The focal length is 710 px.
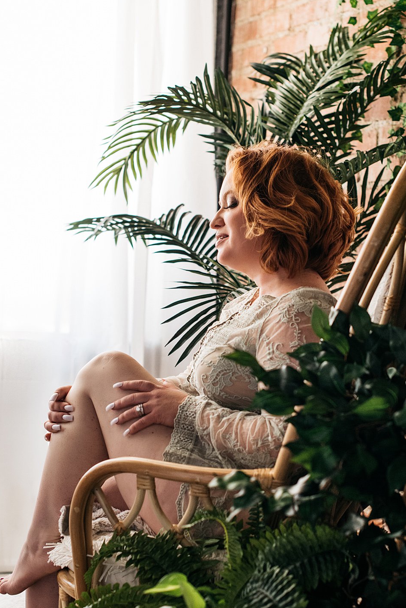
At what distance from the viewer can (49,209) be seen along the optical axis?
2.78m

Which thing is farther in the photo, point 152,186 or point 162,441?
point 152,186

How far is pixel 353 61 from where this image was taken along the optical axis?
2.10 meters

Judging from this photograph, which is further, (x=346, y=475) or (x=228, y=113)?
(x=228, y=113)

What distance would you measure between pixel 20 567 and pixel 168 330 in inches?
62.9

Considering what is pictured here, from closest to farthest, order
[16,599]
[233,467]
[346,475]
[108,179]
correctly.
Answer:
[346,475] < [233,467] < [16,599] < [108,179]

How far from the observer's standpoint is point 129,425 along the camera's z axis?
1.38m

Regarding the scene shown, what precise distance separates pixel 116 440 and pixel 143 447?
0.07 meters

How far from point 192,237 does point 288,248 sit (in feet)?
4.06

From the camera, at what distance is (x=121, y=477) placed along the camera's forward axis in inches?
55.7

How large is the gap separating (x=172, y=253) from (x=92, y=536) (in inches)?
64.9

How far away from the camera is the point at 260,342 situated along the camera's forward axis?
4.66 feet

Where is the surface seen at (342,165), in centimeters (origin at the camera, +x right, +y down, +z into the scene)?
(41, -40, 207)

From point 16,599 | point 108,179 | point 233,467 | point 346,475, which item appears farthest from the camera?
point 108,179

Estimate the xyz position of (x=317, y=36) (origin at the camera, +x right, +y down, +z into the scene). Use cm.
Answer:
(44, -102, 272)

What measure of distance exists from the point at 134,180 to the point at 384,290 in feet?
5.95

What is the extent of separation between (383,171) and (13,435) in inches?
65.0

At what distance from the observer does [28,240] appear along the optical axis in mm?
2751

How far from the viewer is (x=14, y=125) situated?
273cm

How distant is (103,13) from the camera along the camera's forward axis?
9.42 feet

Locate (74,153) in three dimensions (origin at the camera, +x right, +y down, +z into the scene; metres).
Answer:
(-0.50, -0.59, 2.83)

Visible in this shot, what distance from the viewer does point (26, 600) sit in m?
1.50

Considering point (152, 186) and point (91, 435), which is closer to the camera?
point (91, 435)
